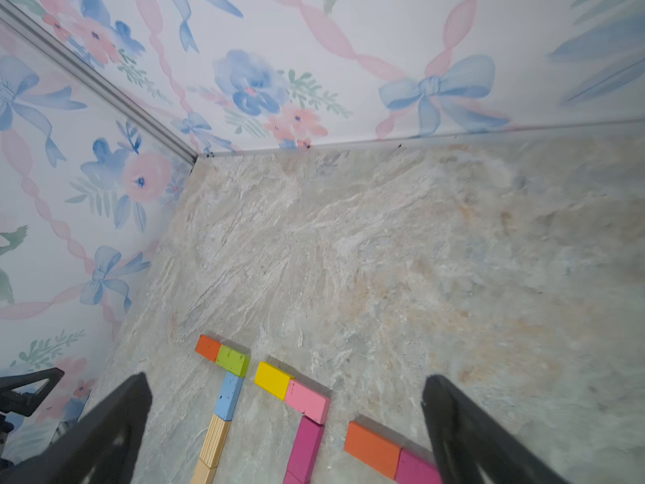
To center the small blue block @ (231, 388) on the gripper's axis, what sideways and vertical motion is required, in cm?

left 9.8; down 32.5

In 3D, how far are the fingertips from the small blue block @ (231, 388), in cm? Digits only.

41.3

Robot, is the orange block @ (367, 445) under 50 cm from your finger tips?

yes

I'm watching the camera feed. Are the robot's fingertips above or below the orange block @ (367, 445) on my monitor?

above

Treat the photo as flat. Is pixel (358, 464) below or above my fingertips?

below

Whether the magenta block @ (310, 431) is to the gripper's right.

yes

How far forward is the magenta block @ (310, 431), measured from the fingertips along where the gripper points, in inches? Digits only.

6.1

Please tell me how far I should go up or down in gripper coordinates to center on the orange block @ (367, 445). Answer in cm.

down 26.4

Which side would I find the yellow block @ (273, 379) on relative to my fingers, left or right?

left

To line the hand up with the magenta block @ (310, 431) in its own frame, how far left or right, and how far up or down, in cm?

right 2.3; down 29.0

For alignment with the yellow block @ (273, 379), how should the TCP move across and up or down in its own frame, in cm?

left 2.9; down 28.4

